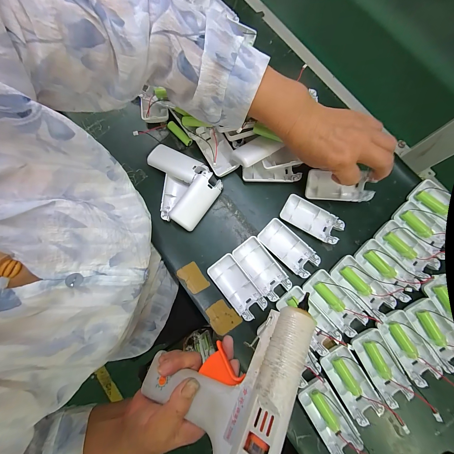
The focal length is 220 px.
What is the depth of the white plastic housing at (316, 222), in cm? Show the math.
Edge pixels: (282, 208), (339, 240)
Actual size ≈ 10.2 cm
Size in the image = √((339 − 282)² + (240 − 208)²) = 65 px
Distance = focal length × actual size ÷ size in the image = 220 × 10.2 ÷ 65 = 34.5 cm
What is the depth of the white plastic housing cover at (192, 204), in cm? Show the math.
Edge pixels: (212, 173), (177, 223)
Actual size ≈ 9.6 cm
Size in the image = √((212 − 177)² + (223 − 173)²) = 61 px
Distance = focal length × actual size ÷ size in the image = 220 × 9.6 ÷ 61 = 34.6 cm
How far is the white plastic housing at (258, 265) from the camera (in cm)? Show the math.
Edge pixels: (237, 247), (278, 298)
Actual size ≈ 10.0 cm
Size in the image = √((278 − 237)² + (298 − 247)²) = 65 px
Distance = focal length × actual size ÷ size in the image = 220 × 10.0 ÷ 65 = 33.8 cm
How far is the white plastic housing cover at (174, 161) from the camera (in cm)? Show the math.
Edge pixels: (156, 146), (208, 170)
Actual size ≈ 9.3 cm
Size in the image = √((208 − 156)² + (170 − 146)²) = 57 px
Distance = focal length × actual size ÷ size in the image = 220 × 9.3 ÷ 57 = 35.9 cm
